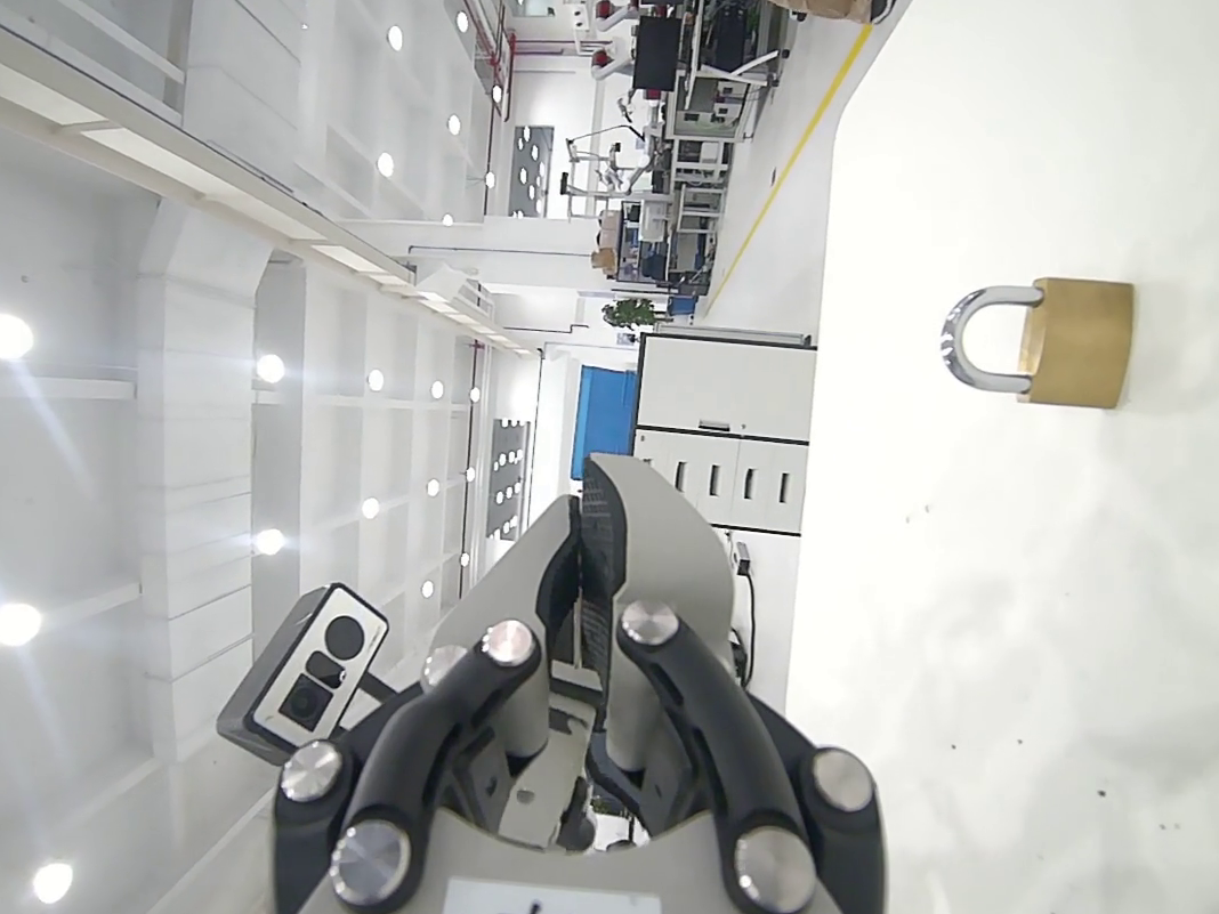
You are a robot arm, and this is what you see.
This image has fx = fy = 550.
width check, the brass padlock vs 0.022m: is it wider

Yes

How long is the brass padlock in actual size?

0.064m

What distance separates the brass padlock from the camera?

0.177m

